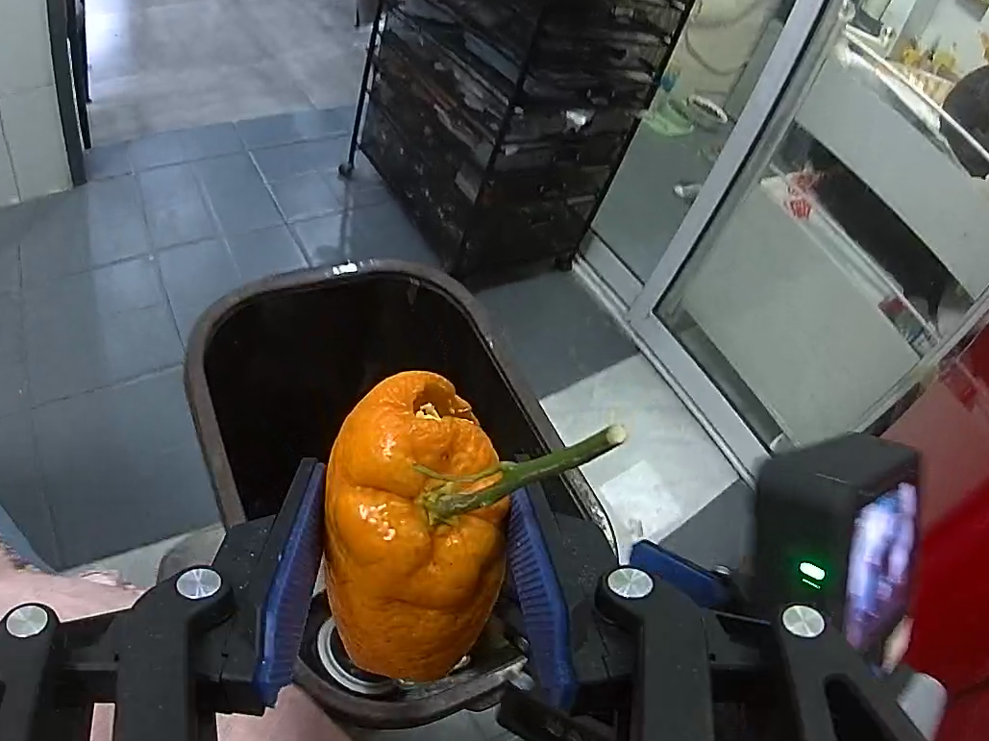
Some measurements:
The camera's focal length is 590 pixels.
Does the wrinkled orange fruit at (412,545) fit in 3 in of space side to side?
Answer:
yes
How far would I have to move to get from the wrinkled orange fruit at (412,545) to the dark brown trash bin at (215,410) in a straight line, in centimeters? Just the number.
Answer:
26.8
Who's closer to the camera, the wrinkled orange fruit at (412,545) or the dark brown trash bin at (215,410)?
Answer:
wrinkled orange fruit
